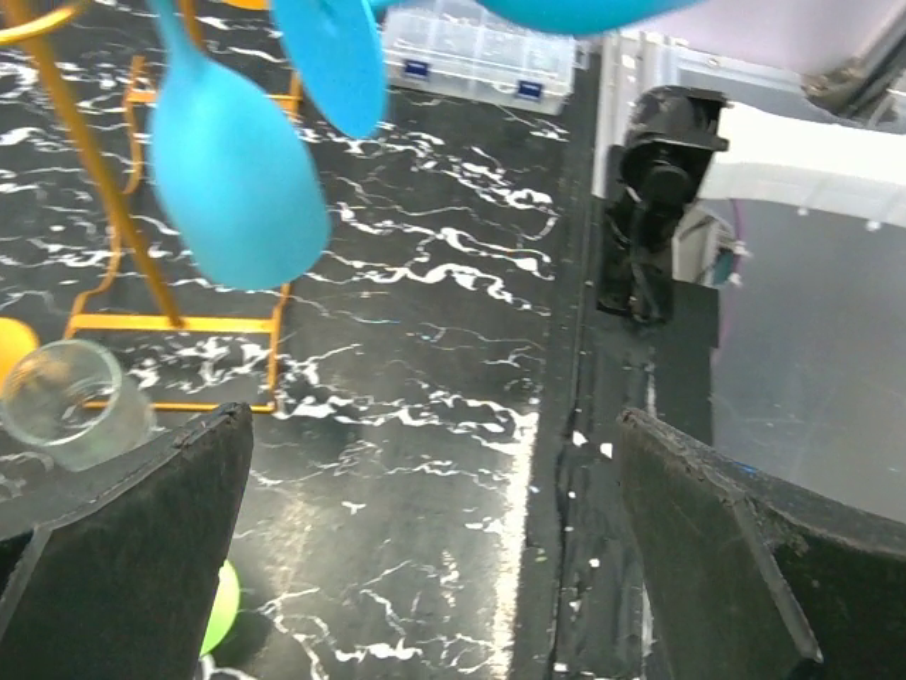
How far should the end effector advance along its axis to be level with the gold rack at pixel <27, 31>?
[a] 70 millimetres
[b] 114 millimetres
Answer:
[b] 114 millimetres
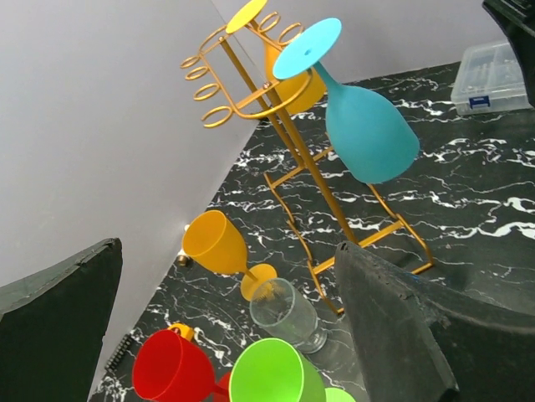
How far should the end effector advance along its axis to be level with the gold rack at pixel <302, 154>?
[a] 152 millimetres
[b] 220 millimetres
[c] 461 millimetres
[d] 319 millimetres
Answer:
[b] 220 millimetres
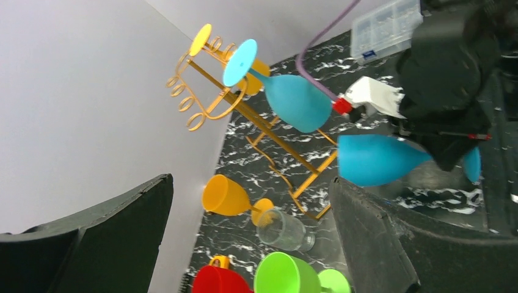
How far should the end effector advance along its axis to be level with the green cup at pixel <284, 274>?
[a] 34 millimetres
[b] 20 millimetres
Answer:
[a] 34 millimetres
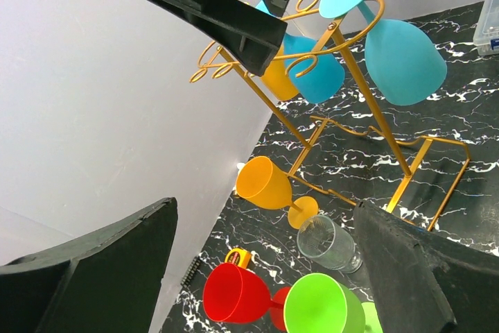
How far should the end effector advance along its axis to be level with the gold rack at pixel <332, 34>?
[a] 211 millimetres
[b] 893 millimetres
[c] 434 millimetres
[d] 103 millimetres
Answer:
[a] 211 millimetres
